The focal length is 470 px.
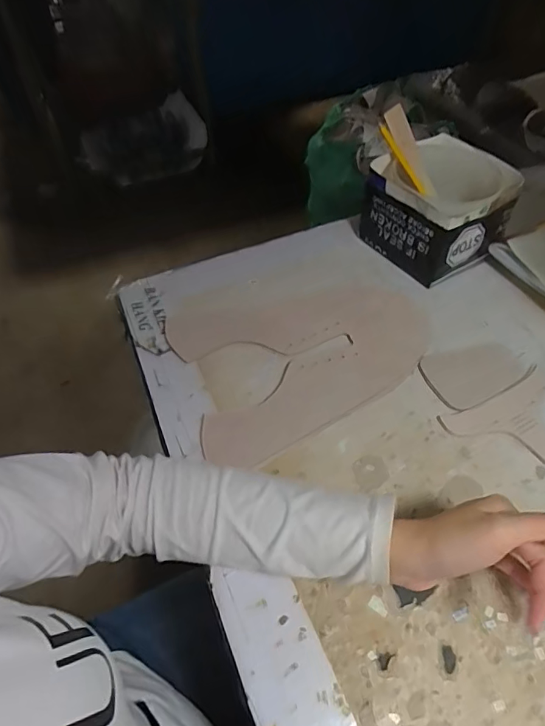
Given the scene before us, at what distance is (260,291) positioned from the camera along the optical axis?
1.863 feet

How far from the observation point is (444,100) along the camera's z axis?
130.1 cm

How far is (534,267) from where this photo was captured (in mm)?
530

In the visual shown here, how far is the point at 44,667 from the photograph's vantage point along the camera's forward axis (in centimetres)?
22.5

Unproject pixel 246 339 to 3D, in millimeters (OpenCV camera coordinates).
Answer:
(-28, -26, 522)

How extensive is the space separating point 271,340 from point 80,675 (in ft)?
1.130

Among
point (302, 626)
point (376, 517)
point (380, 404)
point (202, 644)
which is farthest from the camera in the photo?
point (202, 644)

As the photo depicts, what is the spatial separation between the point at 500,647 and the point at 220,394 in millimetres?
308

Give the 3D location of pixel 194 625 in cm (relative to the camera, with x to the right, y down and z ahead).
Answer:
(-8.5, 28.8, 52.2)

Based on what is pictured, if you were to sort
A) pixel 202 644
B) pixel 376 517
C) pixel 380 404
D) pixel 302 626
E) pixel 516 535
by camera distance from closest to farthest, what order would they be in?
1. pixel 516 535
2. pixel 376 517
3. pixel 302 626
4. pixel 380 404
5. pixel 202 644

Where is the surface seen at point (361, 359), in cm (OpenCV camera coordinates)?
(9.3, -0.4, 49.8)

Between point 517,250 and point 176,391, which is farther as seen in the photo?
point 517,250

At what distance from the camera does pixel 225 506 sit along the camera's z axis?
0.340 metres

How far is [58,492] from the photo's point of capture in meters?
0.321

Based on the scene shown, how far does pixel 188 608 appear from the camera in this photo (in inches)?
20.95

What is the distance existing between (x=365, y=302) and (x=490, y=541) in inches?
12.57

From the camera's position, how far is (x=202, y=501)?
34.6 centimetres

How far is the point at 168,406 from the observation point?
1.536 ft

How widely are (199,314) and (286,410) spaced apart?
0.167 m

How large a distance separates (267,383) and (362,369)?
3.91 inches

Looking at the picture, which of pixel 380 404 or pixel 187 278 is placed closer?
pixel 380 404

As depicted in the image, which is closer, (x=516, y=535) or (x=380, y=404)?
(x=516, y=535)
